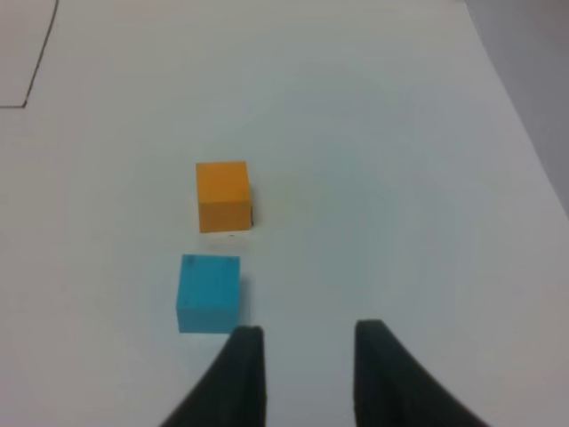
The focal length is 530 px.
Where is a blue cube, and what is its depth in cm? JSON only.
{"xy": [210, 292], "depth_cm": 35.8}
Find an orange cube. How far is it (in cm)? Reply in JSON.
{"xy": [222, 196], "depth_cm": 40.4}
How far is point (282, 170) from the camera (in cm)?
48.0
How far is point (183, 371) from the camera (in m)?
0.36
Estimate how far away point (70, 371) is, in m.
0.35
